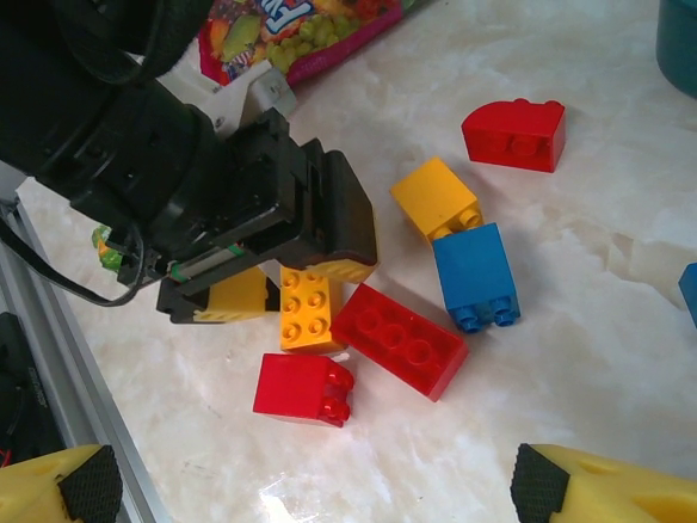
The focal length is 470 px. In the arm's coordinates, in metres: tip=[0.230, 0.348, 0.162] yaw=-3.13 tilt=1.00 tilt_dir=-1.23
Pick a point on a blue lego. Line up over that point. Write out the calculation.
Blue lego: pixel (688, 283)
Where the gripper would land: (461, 502)
Error right in the picture ≈ 0.109 m
Error up in the picture ≈ 0.082 m
Picture right, in the arm's axes = (cos(yaw), sin(yaw)) = (cos(-3.13), sin(-3.13)) = (-1.000, -0.012)
Picture up, in the arm's axes = (-sin(yaw), cos(yaw)) = (0.012, -1.000)
Move = error right × picture right + error up × picture up = 0.109 × (-1.000, -0.012) + 0.082 × (0.012, -1.000) = (-0.108, -0.083) m
Goal = tip + move = (0.230, 0.348) + (-0.108, -0.083) = (0.122, 0.265) m
Distance to move = √((-0.108)² + (-0.083)²) = 0.136 m
Already lined up (within 0.02 m)? 0.136 ≥ 0.02, so no
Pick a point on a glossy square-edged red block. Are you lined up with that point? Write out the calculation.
Glossy square-edged red block: pixel (300, 388)
Where the gripper would land: (461, 502)
Error right in the picture ≈ -0.065 m
Error up in the picture ≈ 0.053 m
Picture right, in the arm's axes = (cos(yaw), sin(yaw)) = (cos(-3.13), sin(-3.13)) = (-1.000, -0.012)
Picture up, in the arm's axes = (-sin(yaw), cos(yaw)) = (0.012, -1.000)
Move = error right × picture right + error up × picture up = -0.065 × (-1.000, -0.012) + 0.053 × (0.012, -1.000) = (0.066, -0.052) m
Goal = tip + move = (0.230, 0.348) + (0.066, -0.052) = (0.296, 0.296) m
Distance to move = √(0.066² + (-0.052)²) = 0.084 m
Lined up (within 0.02 m)? 0.084 ≥ 0.02, so no
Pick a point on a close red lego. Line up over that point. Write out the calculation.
Close red lego: pixel (425, 355)
Where the gripper would land: (461, 502)
Error right in the picture ≈ -0.003 m
Error up in the picture ≈ 0.063 m
Picture right, in the arm's axes = (cos(yaw), sin(yaw)) = (cos(-3.13), sin(-3.13)) = (-1.000, -0.012)
Picture up, in the arm's axes = (-sin(yaw), cos(yaw)) = (0.012, -1.000)
Move = error right × picture right + error up × picture up = -0.003 × (-1.000, -0.012) + 0.063 × (0.012, -1.000) = (0.004, -0.063) m
Goal = tip + move = (0.230, 0.348) + (0.004, -0.063) = (0.234, 0.285) m
Distance to move = √(0.004² + (-0.063)²) = 0.063 m
Already lined up (within 0.02 m)? 0.063 ≥ 0.02, so no
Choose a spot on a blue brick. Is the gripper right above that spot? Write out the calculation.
Blue brick: pixel (473, 263)
Where the gripper would land: (461, 502)
Error right in the picture ≈ 0.026 m
Error up in the picture ≈ 0.102 m
Picture right, in the arm's axes = (cos(yaw), sin(yaw)) = (cos(-3.13), sin(-3.13)) = (-1.000, -0.012)
Picture up, in the arm's axes = (-sin(yaw), cos(yaw)) = (0.012, -1.000)
Move = error right × picture right + error up × picture up = 0.026 × (-1.000, -0.012) + 0.102 × (0.012, -1.000) = (-0.025, -0.102) m
Goal = tip + move = (0.230, 0.348) + (-0.025, -0.102) = (0.205, 0.246) m
Distance to move = √((-0.025)² + (-0.102)²) = 0.105 m
Lined up (within 0.02 m)? 0.105 ≥ 0.02, so no
